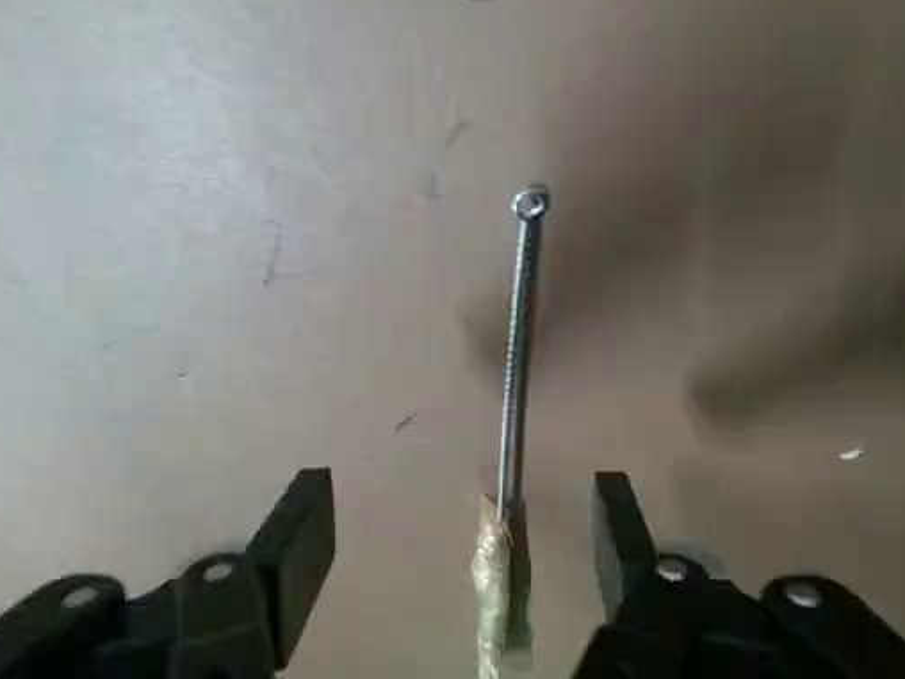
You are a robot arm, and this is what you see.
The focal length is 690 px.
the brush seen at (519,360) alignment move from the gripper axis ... 0.01m to the right and 0.03m up
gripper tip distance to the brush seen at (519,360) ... 0.03m
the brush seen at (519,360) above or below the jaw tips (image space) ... above
